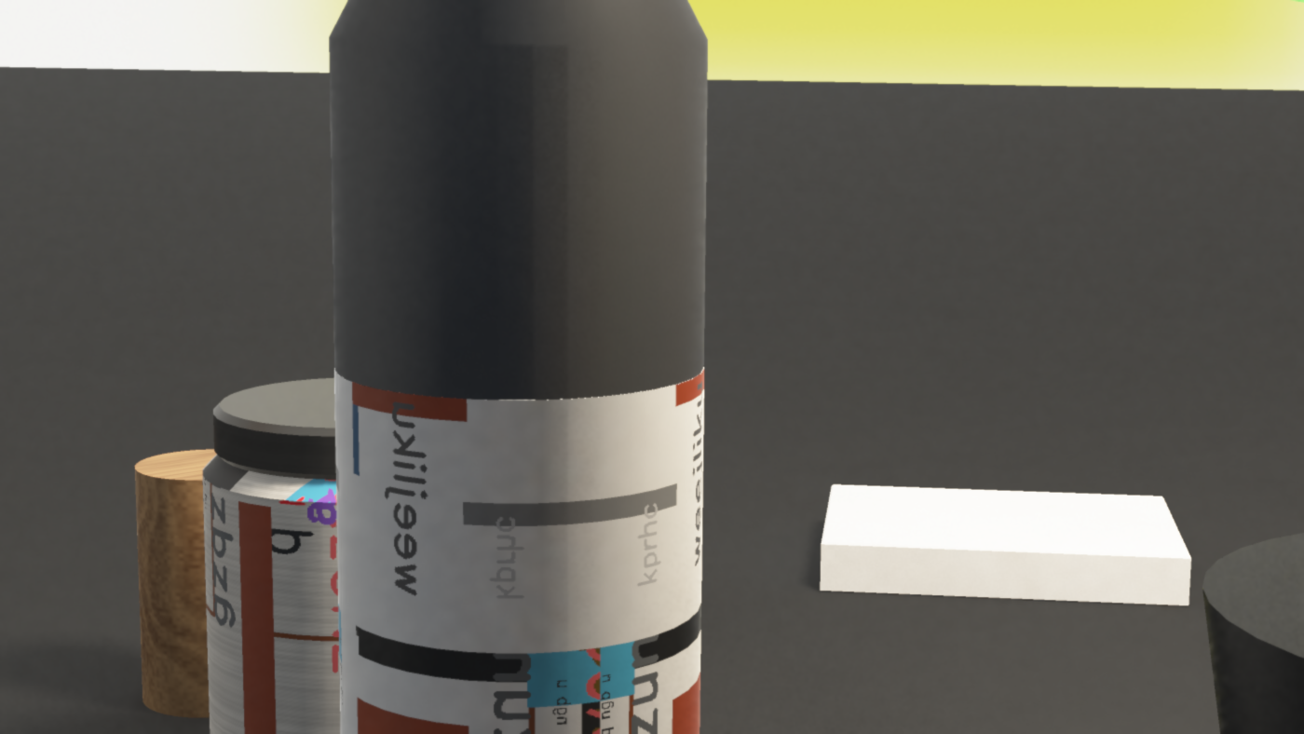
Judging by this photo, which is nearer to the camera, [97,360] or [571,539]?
[571,539]

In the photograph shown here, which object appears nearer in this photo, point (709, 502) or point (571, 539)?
point (571, 539)

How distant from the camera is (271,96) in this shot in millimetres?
4387

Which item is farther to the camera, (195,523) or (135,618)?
(135,618)

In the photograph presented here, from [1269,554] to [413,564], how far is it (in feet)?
0.622

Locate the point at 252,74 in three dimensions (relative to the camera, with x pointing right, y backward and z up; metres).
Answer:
(-0.973, -5.331, 0.714)

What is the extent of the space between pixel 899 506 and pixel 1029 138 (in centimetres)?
255.1

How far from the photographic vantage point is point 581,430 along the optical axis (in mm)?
485

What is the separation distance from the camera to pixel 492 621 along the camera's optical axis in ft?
1.607

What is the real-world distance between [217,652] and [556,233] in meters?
0.224

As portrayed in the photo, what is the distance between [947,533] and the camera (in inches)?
35.60

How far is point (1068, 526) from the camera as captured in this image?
917 millimetres

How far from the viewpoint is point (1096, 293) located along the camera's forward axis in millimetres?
1741

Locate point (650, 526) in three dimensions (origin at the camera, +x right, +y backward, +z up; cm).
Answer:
(0.0, -49.9, -3.6)

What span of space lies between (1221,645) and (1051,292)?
1333mm

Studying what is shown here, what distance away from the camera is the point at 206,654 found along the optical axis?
732 millimetres

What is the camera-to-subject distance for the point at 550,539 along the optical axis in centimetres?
48.7
